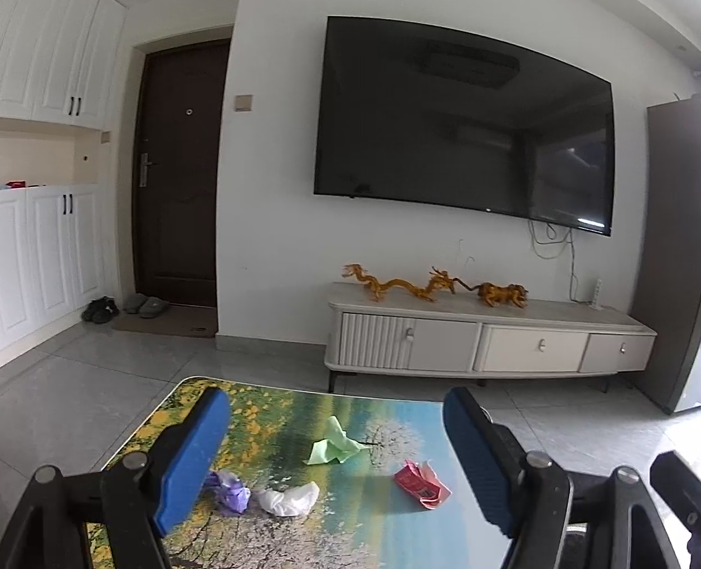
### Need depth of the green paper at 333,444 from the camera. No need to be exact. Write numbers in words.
Forty-three centimetres.

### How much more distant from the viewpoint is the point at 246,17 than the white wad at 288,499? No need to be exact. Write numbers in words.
Ninety-nine centimetres.

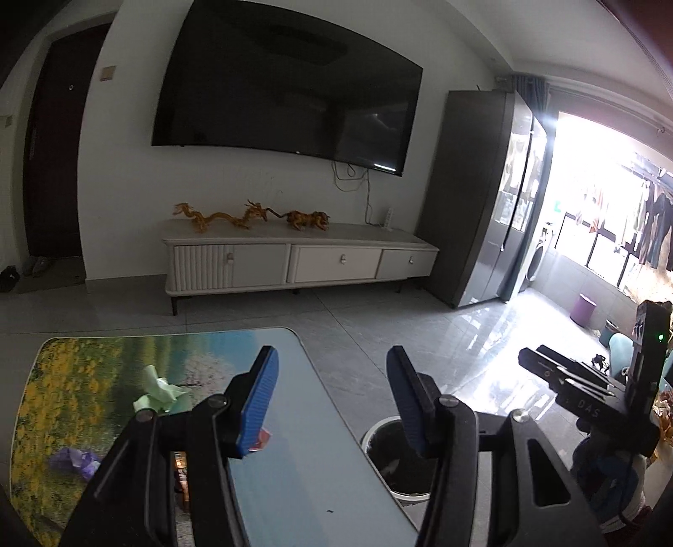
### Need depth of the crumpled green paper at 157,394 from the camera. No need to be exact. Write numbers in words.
Twenty-seven centimetres.

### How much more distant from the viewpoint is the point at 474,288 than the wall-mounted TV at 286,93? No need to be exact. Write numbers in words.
Seventy-six centimetres.

